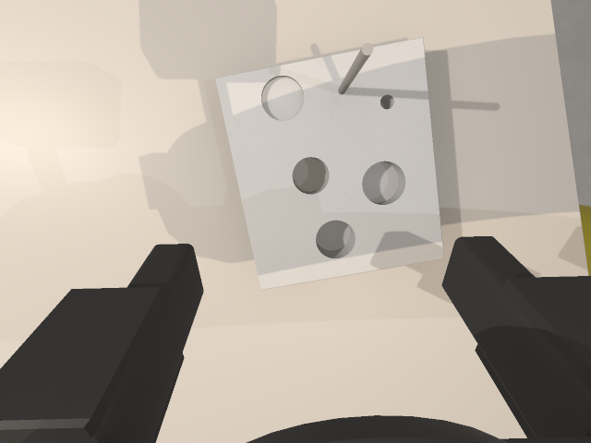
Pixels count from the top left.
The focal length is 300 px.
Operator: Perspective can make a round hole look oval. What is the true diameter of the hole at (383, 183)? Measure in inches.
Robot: 1.1 inches
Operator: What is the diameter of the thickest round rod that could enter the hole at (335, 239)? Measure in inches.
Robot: 1.0 inches
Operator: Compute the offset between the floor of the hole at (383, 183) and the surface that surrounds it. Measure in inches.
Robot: 0.5 inches
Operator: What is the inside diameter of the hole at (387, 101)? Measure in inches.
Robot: 0.3 inches
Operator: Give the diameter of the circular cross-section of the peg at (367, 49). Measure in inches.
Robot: 0.2 inches
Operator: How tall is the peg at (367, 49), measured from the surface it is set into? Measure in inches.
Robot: 2.6 inches
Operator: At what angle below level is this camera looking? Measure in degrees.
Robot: 79°
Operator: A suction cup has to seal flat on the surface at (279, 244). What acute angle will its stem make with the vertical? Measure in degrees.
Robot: 0°
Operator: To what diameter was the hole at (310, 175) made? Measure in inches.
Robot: 0.9 inches
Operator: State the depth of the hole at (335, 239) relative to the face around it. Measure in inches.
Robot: 0.8 inches
